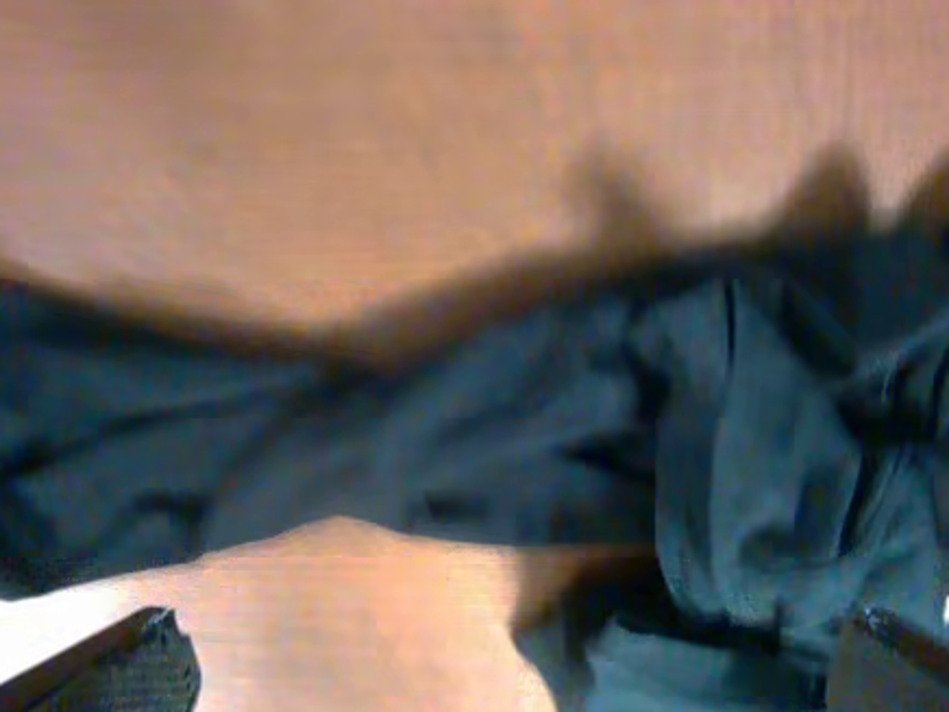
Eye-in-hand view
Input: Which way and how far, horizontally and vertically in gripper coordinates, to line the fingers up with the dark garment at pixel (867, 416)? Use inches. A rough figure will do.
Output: The gripper should go 5 in to the right and 2 in down.
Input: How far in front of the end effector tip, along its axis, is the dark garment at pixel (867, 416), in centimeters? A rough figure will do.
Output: Roughly 17 cm ahead of the tips.
